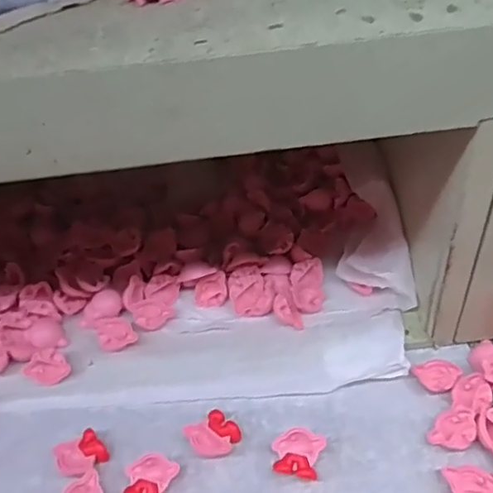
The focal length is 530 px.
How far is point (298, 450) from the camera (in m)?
0.386
